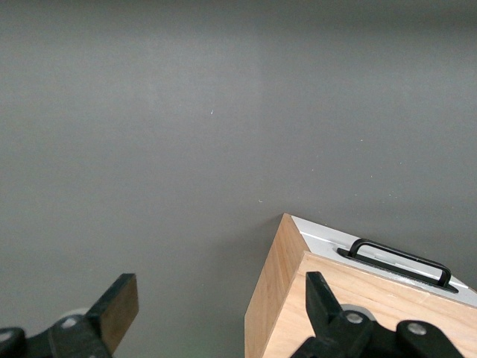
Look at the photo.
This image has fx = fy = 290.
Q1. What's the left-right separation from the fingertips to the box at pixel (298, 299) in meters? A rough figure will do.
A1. Right: 0.09 m.

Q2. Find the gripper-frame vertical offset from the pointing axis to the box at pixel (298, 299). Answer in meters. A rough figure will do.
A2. Down: 0.13 m.

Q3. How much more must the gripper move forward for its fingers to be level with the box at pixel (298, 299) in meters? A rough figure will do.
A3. 0.24 m.

